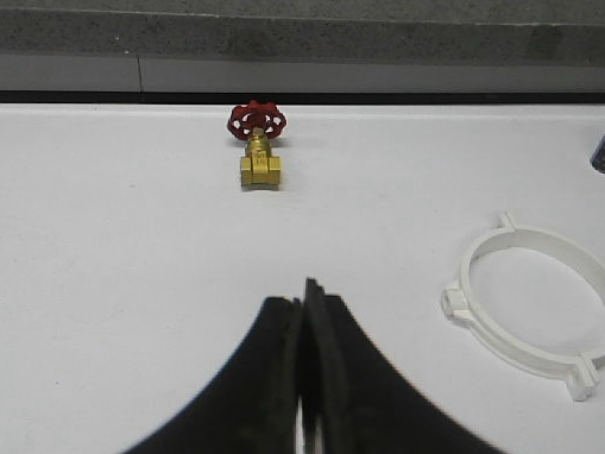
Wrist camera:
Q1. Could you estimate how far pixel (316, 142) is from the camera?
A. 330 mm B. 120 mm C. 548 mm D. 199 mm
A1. C. 548 mm

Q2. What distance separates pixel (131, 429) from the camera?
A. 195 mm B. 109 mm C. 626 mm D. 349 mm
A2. D. 349 mm

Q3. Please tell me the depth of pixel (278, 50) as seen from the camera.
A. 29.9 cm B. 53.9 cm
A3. B. 53.9 cm

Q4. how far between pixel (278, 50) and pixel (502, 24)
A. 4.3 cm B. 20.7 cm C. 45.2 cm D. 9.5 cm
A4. B. 20.7 cm

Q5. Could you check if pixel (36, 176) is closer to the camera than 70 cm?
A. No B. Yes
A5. B. Yes

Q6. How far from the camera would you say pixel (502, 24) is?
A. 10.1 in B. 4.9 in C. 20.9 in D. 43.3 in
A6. C. 20.9 in

